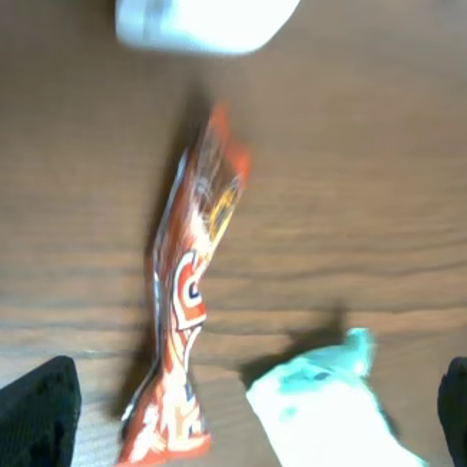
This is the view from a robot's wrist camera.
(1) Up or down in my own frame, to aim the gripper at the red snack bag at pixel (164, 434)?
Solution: Shift down.
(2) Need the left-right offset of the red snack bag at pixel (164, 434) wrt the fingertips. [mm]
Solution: Around 44 millimetres left.
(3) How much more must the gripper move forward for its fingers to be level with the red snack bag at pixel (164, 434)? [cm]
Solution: The red snack bag at pixel (164, 434): 8.0 centimetres.
